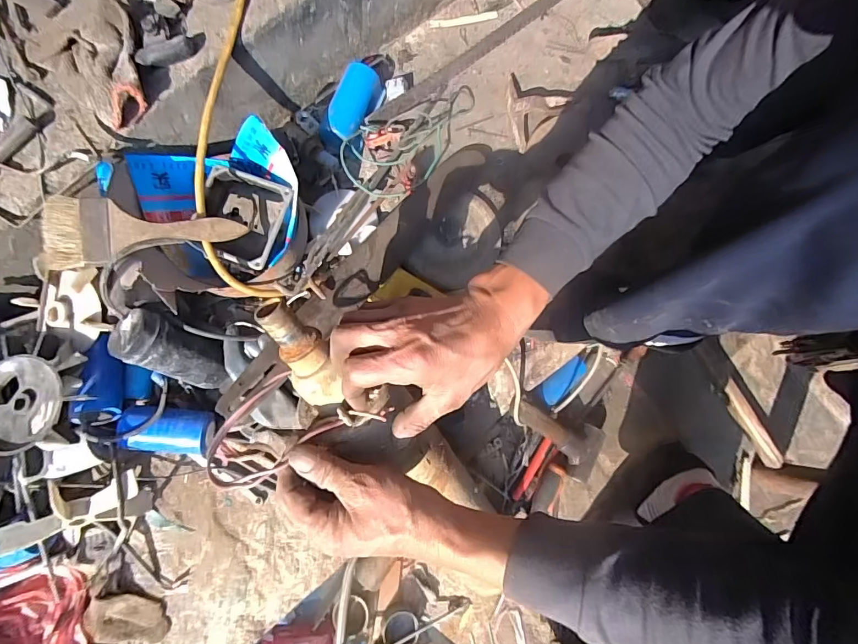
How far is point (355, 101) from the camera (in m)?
0.583
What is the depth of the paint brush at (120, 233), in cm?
45.0
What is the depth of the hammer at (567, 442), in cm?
65.4
